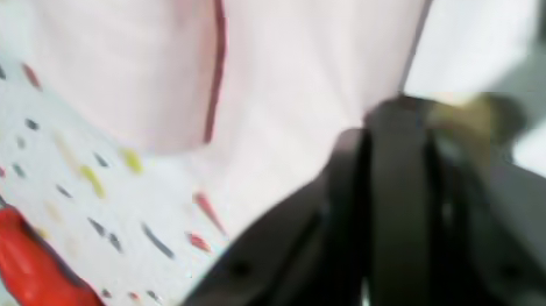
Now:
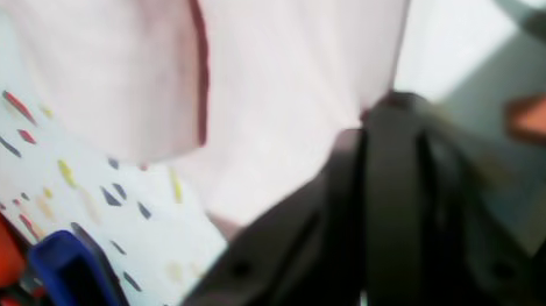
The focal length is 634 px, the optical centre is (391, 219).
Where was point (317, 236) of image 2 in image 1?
on the gripper
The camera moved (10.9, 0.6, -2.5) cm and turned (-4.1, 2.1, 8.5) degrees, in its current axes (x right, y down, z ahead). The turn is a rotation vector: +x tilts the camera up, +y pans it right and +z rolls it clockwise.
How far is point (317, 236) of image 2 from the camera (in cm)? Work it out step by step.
Match in image 1: it moves with the camera, so can't triangulate
Estimated depth ≈ 9.2 cm
